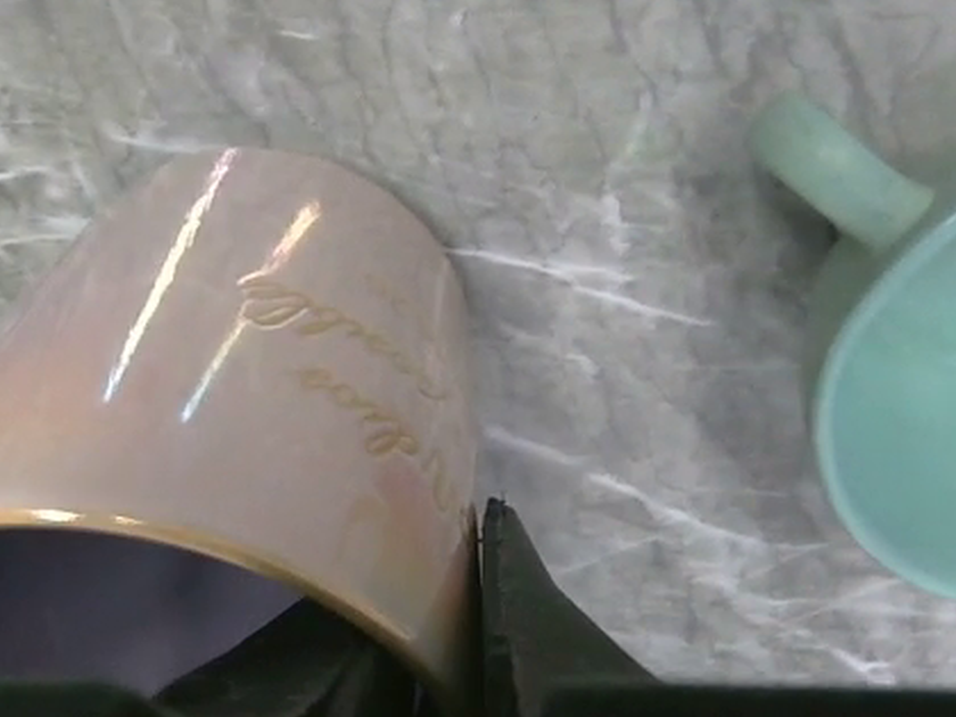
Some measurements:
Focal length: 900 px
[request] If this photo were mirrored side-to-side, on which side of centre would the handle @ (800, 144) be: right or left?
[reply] left
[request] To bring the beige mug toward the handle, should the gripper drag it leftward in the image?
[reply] no
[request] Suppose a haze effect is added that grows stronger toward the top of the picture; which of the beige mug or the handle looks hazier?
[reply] the handle
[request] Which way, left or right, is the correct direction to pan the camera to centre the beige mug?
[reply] left
